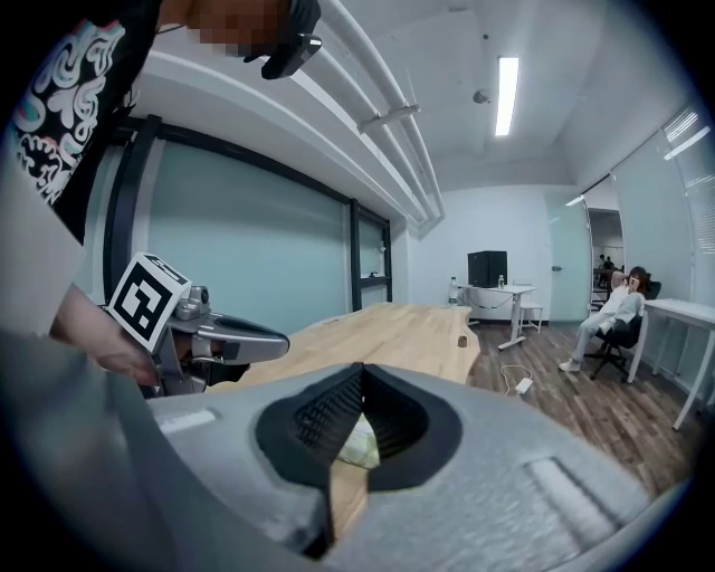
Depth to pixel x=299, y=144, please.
81.1 cm.
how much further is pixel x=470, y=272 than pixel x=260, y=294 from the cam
128.6 cm.
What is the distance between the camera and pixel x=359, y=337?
70.5 cm.
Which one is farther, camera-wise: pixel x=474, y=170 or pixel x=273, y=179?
Pixel x=474, y=170.
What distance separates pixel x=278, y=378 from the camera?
40.0 cm.
